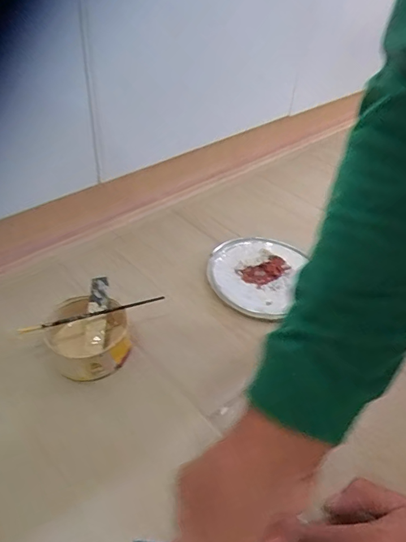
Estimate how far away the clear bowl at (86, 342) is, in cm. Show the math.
Opposite edges: (44, 340), (131, 340)
Physical size ≈ 9.1 cm
Size in the image = 131 - 44 = 87 px
Focal length ≈ 420 px
Distance = focal length · physical size / size in the image = 420 · 9.1 / 87 = 43.9 cm
